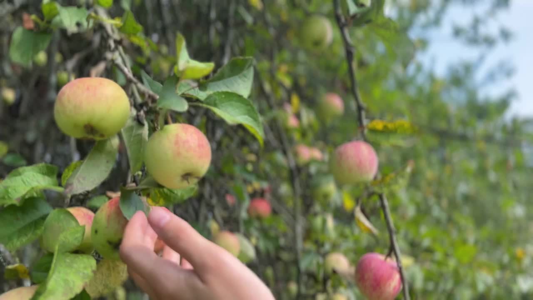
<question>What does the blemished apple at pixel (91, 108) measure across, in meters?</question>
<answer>around 0.062m</answer>
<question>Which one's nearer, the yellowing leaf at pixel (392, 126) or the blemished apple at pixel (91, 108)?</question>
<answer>the blemished apple</answer>
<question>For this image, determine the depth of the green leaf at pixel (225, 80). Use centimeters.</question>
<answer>around 67.5cm</answer>
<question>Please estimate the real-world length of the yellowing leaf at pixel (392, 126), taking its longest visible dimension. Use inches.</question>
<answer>around 2.2in</answer>
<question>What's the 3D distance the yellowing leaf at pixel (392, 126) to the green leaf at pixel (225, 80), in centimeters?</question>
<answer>around 27.2cm</answer>
